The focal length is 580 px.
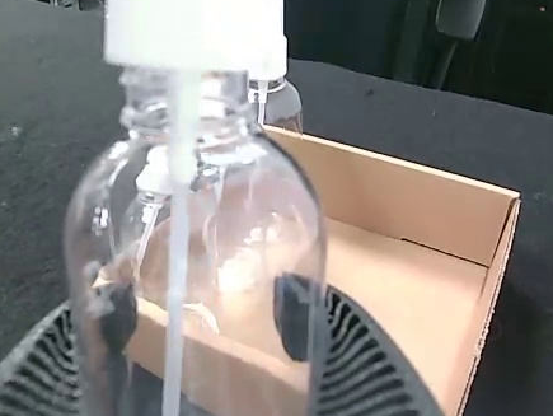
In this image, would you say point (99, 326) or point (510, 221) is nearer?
point (99, 326)

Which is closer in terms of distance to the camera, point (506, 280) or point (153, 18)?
point (153, 18)

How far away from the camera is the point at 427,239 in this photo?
329mm

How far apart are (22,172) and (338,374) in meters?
0.32

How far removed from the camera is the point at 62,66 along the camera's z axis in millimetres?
462

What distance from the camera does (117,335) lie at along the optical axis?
3.77 inches

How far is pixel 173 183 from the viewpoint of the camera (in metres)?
0.09

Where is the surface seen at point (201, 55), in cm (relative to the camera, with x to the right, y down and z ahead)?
(-1.1, -2.2, 8.3)

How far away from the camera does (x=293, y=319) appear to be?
0.10m

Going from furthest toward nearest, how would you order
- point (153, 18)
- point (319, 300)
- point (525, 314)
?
point (525, 314)
point (319, 300)
point (153, 18)

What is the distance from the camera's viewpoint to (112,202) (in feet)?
0.32

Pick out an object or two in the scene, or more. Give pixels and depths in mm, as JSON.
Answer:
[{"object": "bottle", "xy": [196, 234], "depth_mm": 94}]

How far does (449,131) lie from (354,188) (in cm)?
10.8

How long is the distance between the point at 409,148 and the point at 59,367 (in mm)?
321

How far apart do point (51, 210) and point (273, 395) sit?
0.881 ft

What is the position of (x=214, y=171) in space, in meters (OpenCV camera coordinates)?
(-0.010, -0.006, 0.094)

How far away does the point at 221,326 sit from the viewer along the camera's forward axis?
3.82 inches

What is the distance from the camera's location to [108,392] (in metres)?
0.10
